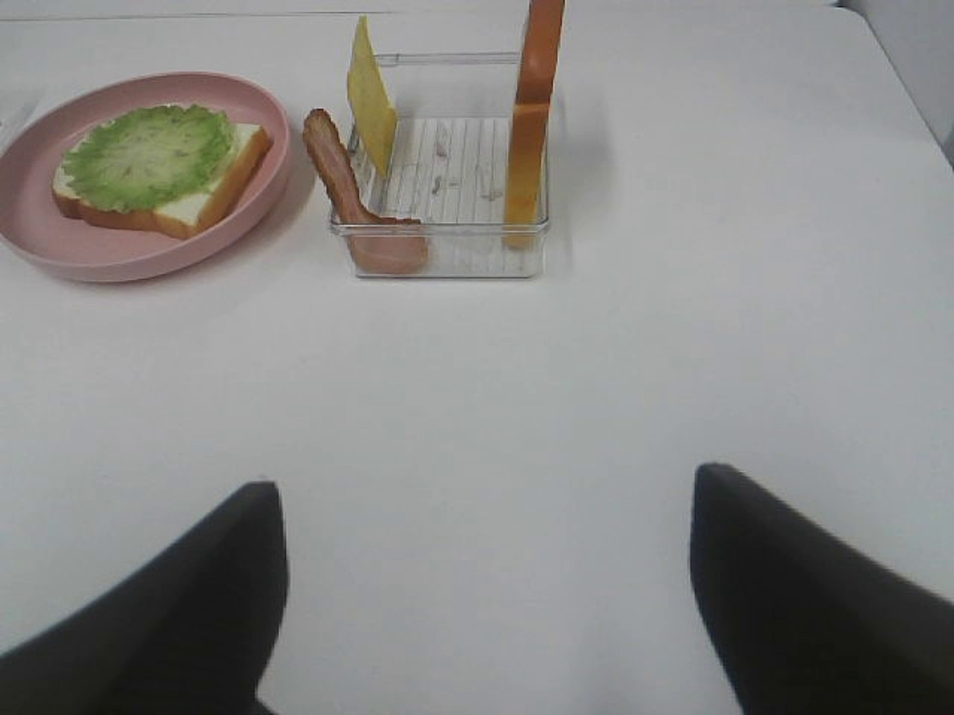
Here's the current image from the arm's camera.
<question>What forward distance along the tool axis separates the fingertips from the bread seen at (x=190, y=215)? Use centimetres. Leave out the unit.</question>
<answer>38.0</answer>
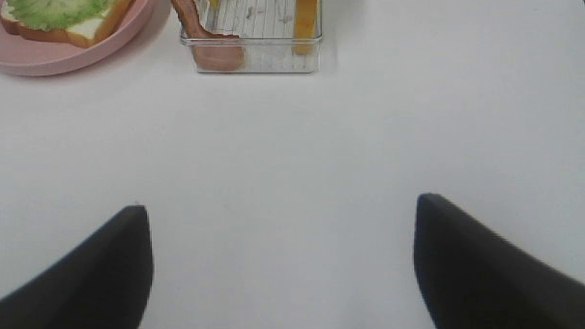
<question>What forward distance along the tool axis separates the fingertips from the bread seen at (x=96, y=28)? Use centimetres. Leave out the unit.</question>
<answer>38.4</answer>
